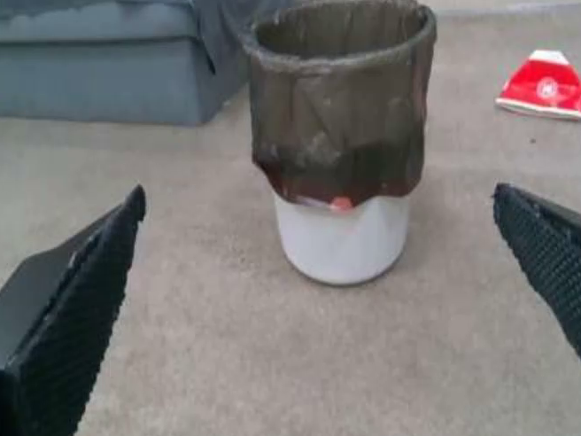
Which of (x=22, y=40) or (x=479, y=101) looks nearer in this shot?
(x=479, y=101)

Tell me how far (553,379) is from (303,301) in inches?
11.08

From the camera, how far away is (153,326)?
57.0 centimetres

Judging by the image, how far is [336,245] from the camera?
0.542m

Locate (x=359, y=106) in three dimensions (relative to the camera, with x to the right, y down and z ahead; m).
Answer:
(0.069, -0.085, 0.435)

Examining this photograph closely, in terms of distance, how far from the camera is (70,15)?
105.3 centimetres

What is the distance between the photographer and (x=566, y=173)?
695mm

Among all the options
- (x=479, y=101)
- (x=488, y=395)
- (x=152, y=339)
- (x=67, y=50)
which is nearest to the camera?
(x=488, y=395)

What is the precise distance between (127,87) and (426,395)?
94.9cm

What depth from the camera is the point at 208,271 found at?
636mm

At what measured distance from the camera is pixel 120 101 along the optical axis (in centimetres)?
113.0

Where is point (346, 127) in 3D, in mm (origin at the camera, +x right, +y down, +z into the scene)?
(58, -70, 443)

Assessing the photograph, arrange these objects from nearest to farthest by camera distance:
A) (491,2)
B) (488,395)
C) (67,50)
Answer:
(488,395) → (67,50) → (491,2)

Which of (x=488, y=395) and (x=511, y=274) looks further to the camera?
(x=511, y=274)

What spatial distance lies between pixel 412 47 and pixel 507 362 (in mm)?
270

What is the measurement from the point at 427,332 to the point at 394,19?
306 millimetres

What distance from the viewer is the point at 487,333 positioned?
498mm

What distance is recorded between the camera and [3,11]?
1109mm

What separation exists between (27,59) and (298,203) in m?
1.080

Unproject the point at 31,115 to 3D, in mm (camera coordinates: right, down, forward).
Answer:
(-790, -234, 1275)

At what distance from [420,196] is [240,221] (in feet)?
0.971

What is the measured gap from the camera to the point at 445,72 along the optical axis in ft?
3.509

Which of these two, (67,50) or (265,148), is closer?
(265,148)
